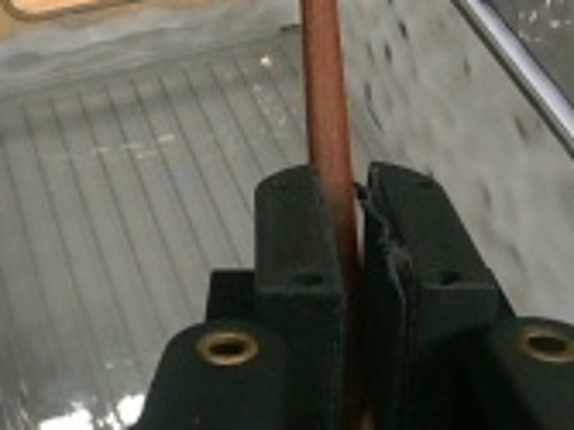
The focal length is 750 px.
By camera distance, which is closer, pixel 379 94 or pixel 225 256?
pixel 225 256

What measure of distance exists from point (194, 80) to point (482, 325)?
0.734 feet

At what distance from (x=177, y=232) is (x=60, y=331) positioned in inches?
1.94

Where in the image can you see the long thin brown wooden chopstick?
(321, 49)

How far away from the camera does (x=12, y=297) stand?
0.229 m

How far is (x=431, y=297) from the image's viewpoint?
0.078 metres

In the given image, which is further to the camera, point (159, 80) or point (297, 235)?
point (159, 80)

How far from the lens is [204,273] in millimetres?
239

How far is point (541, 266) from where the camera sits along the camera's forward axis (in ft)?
0.688

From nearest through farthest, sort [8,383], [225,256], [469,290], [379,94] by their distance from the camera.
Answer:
[469,290] < [8,383] < [225,256] < [379,94]

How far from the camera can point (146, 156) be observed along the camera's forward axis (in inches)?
10.37

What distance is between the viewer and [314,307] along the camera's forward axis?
77 millimetres

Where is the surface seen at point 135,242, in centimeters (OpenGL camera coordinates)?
(-5.0, -0.9, -24.4)

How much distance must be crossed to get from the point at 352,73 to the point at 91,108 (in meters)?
0.099

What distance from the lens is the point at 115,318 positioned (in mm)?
229

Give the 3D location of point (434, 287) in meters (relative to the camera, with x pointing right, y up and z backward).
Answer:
(0.015, -0.007, -0.078)

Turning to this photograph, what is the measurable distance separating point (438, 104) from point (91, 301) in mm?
125

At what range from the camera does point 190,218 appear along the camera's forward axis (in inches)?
9.87
